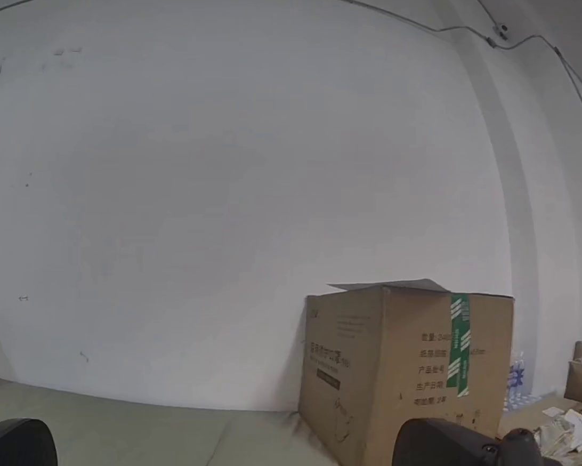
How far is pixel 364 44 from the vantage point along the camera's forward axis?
1806mm

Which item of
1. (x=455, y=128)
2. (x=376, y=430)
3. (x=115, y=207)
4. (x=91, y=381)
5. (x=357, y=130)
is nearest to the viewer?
(x=376, y=430)

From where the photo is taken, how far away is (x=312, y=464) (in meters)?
0.662

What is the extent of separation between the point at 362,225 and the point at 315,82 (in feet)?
2.732

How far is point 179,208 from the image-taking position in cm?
123.0

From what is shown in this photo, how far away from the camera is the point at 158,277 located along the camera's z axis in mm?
1134

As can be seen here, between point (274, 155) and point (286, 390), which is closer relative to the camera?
point (286, 390)

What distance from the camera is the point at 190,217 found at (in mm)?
1232

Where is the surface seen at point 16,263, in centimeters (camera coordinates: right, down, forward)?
(-121.7, 9.1, 96.2)

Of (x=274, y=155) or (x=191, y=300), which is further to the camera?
(x=274, y=155)

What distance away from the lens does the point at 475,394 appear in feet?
2.330

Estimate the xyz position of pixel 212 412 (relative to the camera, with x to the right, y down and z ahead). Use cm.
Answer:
(-28.1, 69.7, 100.5)

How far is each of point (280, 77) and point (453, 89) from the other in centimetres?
133.7

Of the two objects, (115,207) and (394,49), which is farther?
(394,49)

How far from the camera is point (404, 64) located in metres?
1.850

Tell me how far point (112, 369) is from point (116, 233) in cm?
58.0

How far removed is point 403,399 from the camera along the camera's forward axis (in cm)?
65.4

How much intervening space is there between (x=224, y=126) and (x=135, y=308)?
0.930m

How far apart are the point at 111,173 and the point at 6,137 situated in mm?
752

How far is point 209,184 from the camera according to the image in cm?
129.1

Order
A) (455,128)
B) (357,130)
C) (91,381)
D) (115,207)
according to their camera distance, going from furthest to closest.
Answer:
(455,128), (357,130), (115,207), (91,381)

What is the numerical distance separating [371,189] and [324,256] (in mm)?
439

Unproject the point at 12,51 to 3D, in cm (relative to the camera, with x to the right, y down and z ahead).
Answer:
(-173.2, -137.6, 121.3)
